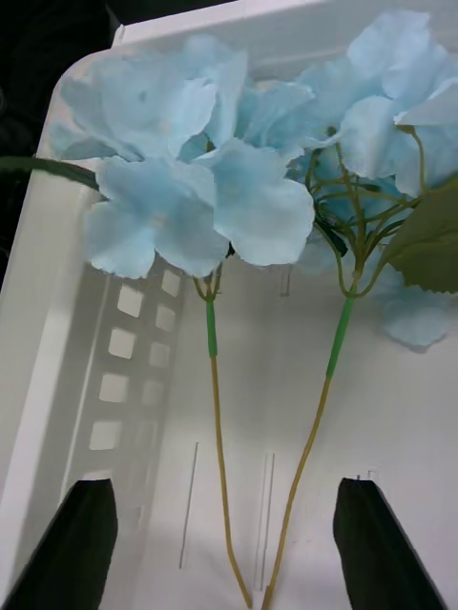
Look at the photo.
Of the two, the surface at [197, 444] and the surface at [248, 254], the farther is the surface at [197, 444].
The z-distance from the camera to the surface at [232, 401] is 25.1 cm.
The range offset of the surface at [426, 415] beyond the surface at [55, 374] is 3.2 cm.
